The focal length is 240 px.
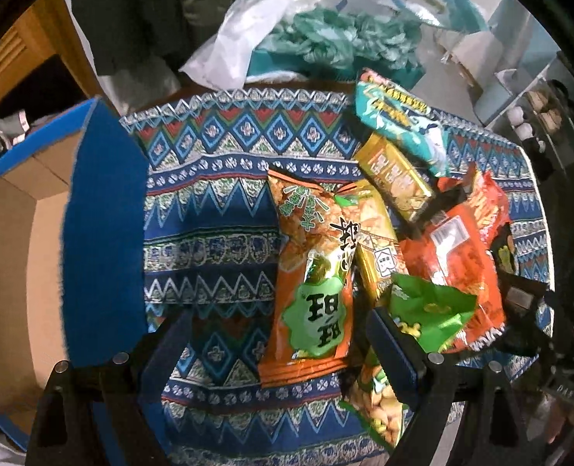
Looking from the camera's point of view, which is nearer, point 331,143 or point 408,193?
point 408,193

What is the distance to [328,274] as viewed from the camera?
15.3cm

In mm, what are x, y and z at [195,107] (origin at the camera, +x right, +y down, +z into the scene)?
(-100, -142, 225)

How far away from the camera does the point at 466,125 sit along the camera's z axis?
0.874 ft

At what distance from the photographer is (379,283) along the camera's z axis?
183 mm

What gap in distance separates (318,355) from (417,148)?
0.732 ft

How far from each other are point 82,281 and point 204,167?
14.3 cm

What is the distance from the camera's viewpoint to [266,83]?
32.4cm

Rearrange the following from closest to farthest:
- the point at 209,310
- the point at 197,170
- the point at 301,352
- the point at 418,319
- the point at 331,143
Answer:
the point at 418,319 → the point at 301,352 → the point at 209,310 → the point at 197,170 → the point at 331,143

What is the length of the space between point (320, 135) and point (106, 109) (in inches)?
8.20

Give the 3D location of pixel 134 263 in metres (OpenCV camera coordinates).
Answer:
(-0.134, 0.025, 0.176)

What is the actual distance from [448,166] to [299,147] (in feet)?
0.619

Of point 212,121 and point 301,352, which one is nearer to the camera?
point 301,352

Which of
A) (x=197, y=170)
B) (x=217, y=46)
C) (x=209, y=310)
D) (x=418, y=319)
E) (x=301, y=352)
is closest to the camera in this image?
(x=418, y=319)

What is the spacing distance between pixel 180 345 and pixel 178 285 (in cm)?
10.8

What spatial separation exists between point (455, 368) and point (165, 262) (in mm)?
219

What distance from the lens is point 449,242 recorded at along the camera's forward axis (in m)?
0.166

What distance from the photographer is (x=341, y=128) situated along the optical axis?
9.59 inches

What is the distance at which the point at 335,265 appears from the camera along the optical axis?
0.154m

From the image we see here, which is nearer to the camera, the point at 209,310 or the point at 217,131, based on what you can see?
the point at 209,310

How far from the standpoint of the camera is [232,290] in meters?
0.181

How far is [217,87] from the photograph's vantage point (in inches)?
12.77

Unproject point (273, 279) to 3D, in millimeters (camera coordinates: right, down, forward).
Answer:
(-11, 38, 192)
